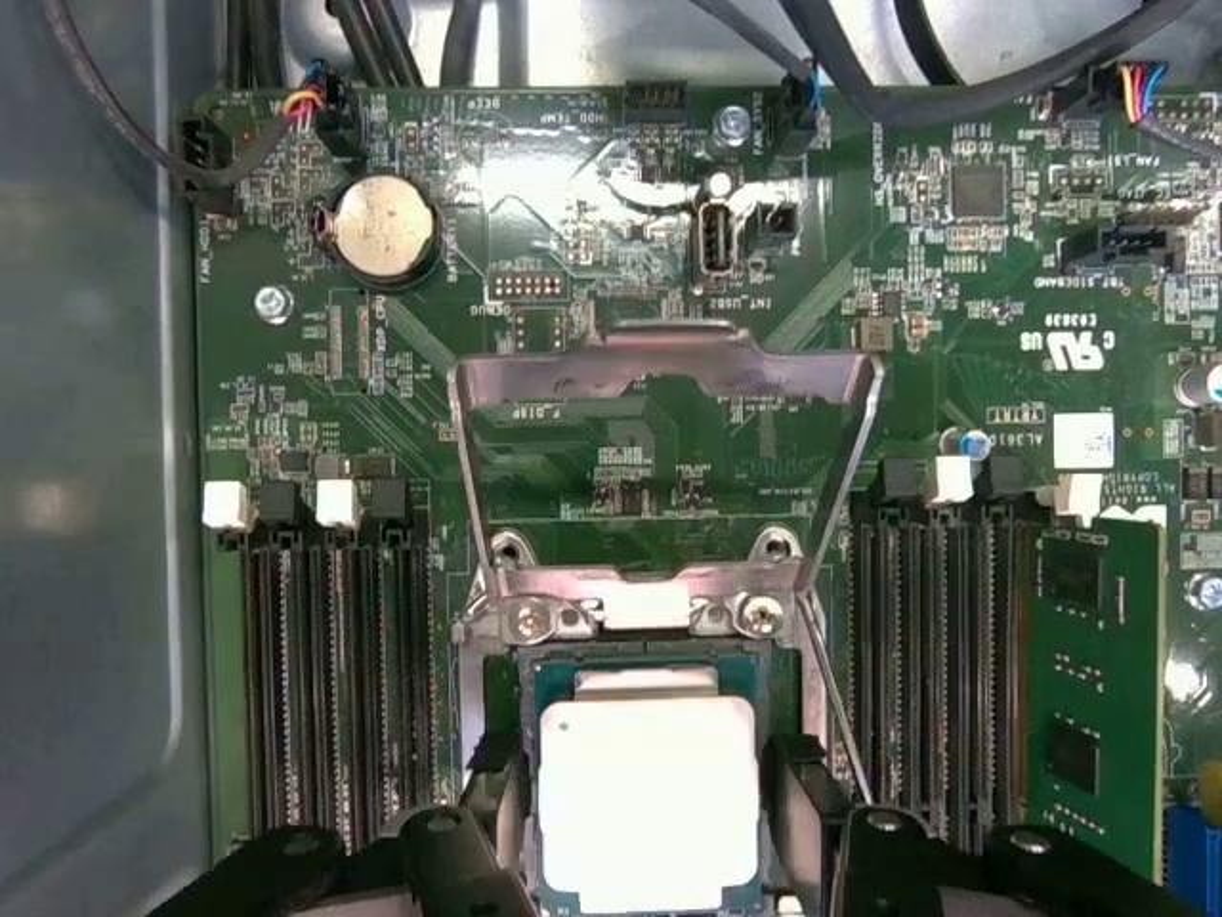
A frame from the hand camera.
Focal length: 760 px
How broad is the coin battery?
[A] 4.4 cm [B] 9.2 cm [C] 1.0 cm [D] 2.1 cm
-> [D]
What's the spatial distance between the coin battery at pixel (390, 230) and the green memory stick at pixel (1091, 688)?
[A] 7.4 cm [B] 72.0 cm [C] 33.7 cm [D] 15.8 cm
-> [D]
